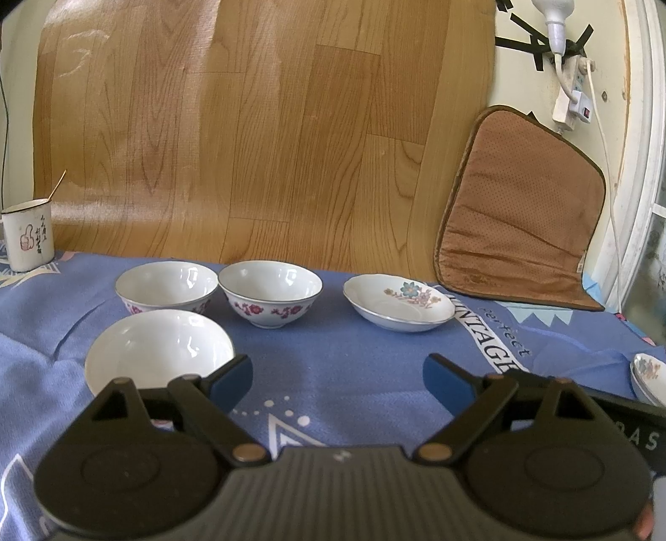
What is the distance between the camera and the blue tablecloth at [334, 363] in mm? Roughly is fine.
Answer:
227 mm
What is the distance between the camera and the floral plate at [397, 304] in mm? Roughly is fine.
Answer:
337 mm
What is the distance between the camera and the plain white bowl at [159, 352] in mm? Roughly is fine.
Answer:
172 mm
What is the distance between the camera and pixel [290, 189] in mm? Roughly is fine.
Answer:
423 mm
